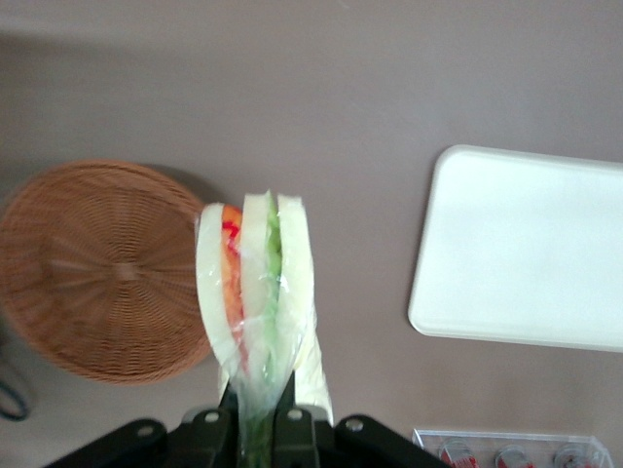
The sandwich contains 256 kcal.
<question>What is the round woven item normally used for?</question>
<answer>Holding food or small items</answer>
<question>Depth of the round reddish-brown basket near (97, 268) from the viewer (cm)?</question>
<answer>The camera is 49.8 centimetres from the round reddish-brown basket near (97, 268).</answer>
<question>Tell me the distance from the viewpoint to the spot at (496, 173). Use cm.</question>
<answer>49.9 centimetres from the camera.</answer>
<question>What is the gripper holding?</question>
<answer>A wrapped sandwich</answer>
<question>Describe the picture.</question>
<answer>A black gripper holds a sandwich in clear wrapping above a grey surface with a round brown wicker basket, a white rectangular tray and a clear container of small items with red and white markings.</answer>
<question>Is the spot at (128, 19) farther from the camera than the sandwich near (254, 292), or is it the other way around?</question>
<answer>That would be the spot at (128, 19).</answer>
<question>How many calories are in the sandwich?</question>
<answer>The sandwich contains 256 kcal.</answer>
<question>From this vantage point, how far off is the cream tray near (526, 250) (cm)?</question>
<answer>Looks like 52.6 centimetres.</answer>
